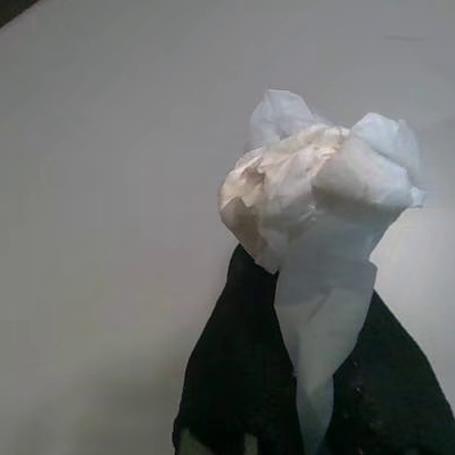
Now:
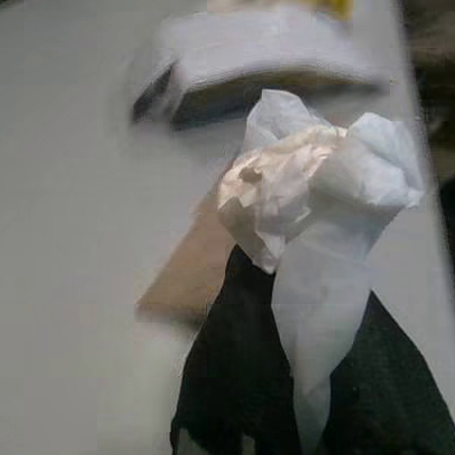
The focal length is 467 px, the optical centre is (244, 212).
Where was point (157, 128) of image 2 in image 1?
out of view
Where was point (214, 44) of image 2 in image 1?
out of view
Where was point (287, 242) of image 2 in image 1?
moved
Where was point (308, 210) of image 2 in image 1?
moved
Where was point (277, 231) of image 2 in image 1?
moved
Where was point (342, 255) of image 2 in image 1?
moved
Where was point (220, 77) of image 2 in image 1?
out of view
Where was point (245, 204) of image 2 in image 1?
moved
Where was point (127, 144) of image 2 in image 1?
out of view
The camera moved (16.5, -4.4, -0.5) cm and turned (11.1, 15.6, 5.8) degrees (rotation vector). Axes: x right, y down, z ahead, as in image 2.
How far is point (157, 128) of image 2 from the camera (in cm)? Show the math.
In image 1: out of view, so can't triangulate
Estimated depth ≈ 38.6 cm
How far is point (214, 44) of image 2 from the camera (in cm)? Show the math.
In image 1: out of view, so can't triangulate
Estimated depth ≈ 36.9 cm
